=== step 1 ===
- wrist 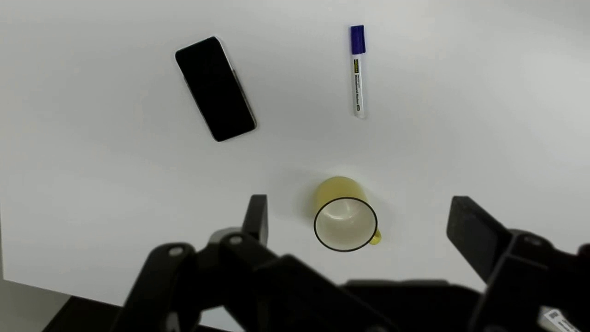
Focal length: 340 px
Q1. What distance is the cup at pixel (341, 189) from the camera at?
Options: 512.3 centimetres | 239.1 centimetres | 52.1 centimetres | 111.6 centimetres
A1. 52.1 centimetres

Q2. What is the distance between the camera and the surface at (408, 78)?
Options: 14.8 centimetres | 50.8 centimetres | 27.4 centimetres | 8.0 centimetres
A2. 50.8 centimetres

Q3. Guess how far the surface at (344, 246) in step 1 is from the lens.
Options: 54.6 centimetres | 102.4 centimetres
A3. 54.6 centimetres

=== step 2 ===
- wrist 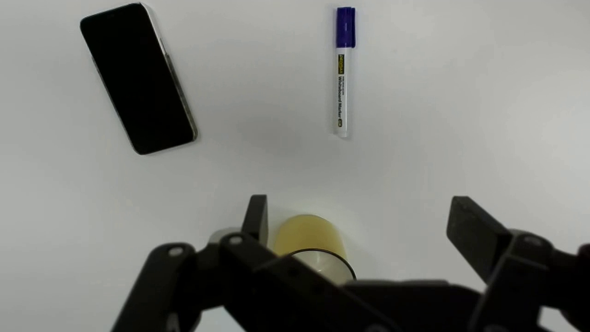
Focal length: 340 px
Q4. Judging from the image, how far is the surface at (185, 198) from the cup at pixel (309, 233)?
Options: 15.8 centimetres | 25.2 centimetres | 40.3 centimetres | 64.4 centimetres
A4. 15.8 centimetres

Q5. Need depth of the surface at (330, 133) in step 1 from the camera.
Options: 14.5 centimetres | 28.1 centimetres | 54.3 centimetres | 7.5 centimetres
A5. 54.3 centimetres

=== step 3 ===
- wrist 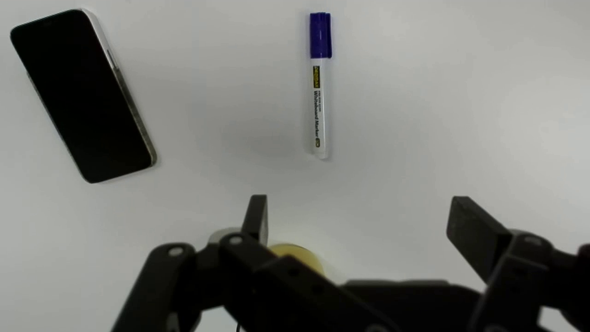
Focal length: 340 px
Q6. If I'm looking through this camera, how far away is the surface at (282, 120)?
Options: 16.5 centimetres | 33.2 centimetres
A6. 33.2 centimetres

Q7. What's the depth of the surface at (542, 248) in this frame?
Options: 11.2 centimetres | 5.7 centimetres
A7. 11.2 centimetres

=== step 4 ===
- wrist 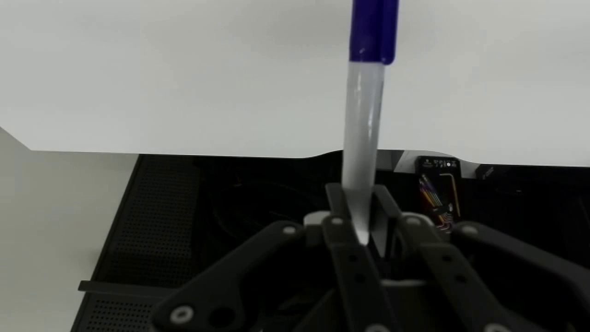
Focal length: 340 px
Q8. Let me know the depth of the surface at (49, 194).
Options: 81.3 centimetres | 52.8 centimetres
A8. 81.3 centimetres

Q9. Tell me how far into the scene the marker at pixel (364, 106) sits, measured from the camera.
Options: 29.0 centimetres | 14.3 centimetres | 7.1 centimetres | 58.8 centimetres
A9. 14.3 centimetres

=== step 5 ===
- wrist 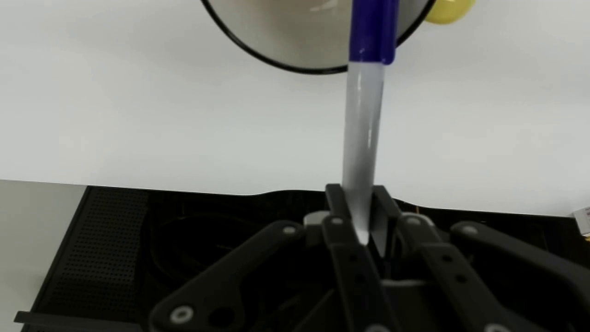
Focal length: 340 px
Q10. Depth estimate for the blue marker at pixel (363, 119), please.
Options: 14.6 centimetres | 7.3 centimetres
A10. 14.6 centimetres

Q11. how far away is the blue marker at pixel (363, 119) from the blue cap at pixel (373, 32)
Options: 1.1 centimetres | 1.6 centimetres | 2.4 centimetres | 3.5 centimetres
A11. 3.5 centimetres

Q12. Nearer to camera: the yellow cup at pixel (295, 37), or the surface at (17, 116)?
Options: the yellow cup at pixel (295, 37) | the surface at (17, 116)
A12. the yellow cup at pixel (295, 37)

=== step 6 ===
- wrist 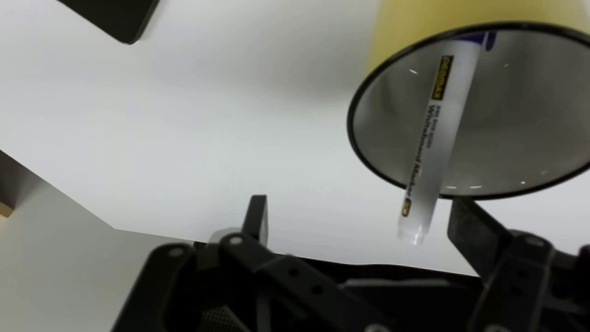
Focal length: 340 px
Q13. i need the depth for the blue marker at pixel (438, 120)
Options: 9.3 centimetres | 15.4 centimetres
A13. 15.4 centimetres

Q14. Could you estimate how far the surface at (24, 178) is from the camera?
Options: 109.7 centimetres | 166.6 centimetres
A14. 109.7 centimetres

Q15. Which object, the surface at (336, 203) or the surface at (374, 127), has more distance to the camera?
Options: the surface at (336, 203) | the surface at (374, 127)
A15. the surface at (336, 203)

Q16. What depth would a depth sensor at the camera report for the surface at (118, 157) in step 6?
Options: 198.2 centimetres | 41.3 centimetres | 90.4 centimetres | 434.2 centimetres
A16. 41.3 centimetres

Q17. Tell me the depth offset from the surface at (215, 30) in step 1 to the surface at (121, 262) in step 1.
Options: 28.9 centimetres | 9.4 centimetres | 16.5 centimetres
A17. 16.5 centimetres

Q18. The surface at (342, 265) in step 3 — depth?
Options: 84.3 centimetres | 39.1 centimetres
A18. 39.1 centimetres

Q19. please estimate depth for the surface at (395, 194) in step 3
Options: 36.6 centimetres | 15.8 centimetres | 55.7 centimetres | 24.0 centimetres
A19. 36.6 centimetres

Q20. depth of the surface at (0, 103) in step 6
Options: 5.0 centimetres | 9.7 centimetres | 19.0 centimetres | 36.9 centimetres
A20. 36.9 centimetres

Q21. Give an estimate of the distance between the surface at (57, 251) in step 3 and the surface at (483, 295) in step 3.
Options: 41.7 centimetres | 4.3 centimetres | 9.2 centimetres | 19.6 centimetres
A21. 41.7 centimetres

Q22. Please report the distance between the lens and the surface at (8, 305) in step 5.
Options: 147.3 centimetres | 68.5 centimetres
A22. 68.5 centimetres

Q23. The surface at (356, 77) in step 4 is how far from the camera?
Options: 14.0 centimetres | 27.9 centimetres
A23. 14.0 centimetres

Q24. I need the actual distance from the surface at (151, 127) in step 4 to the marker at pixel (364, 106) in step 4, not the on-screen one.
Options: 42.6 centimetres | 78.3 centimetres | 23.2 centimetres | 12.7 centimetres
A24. 42.6 centimetres

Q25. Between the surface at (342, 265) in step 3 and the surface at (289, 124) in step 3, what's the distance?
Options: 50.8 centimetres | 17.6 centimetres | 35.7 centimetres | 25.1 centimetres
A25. 17.6 centimetres

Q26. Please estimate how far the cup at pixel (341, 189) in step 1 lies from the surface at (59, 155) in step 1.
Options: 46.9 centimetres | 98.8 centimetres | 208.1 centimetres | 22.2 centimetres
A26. 46.9 centimetres

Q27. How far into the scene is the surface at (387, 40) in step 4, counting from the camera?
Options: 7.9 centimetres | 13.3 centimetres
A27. 13.3 centimetres

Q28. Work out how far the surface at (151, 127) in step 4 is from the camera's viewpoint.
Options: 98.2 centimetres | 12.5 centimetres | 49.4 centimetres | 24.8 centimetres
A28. 49.4 centimetres

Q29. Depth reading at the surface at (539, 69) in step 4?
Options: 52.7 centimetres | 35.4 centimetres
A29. 35.4 centimetres

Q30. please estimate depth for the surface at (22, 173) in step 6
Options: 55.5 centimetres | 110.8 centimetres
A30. 110.8 centimetres

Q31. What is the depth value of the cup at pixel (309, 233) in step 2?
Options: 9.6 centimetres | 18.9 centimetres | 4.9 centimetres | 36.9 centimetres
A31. 36.9 centimetres

